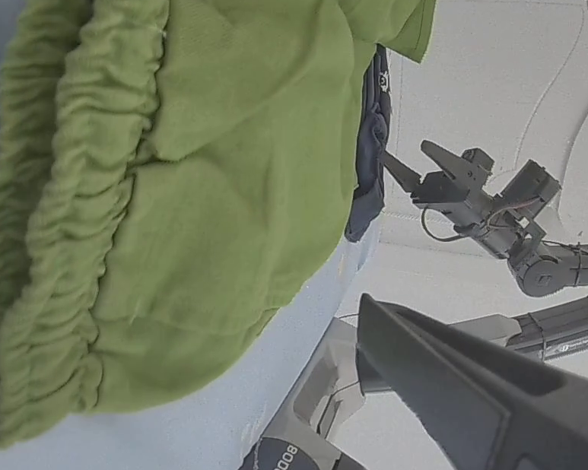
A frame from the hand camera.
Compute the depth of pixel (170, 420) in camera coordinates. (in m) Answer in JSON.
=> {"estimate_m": 0.173}
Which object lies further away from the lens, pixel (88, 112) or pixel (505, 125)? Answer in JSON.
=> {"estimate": "pixel (505, 125)"}
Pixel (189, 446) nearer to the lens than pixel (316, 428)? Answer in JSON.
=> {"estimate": true}
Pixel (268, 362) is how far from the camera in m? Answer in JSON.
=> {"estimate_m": 0.317}
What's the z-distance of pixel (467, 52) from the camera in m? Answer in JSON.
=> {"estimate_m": 0.896}
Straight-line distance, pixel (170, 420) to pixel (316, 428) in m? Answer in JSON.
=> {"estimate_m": 0.342}
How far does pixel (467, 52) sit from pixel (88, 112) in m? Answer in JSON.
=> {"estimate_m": 1.039}
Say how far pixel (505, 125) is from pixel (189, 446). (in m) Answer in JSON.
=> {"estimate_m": 0.964}
